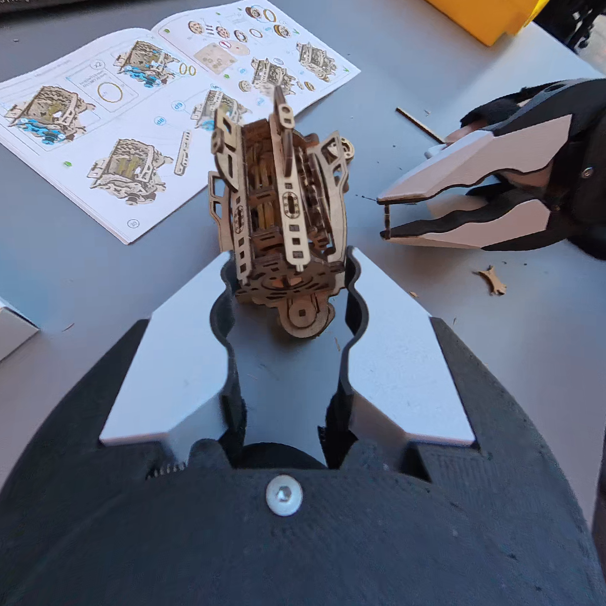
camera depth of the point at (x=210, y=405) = 7 centimetres
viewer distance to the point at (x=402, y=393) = 7 centimetres
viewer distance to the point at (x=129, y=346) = 8 centimetres
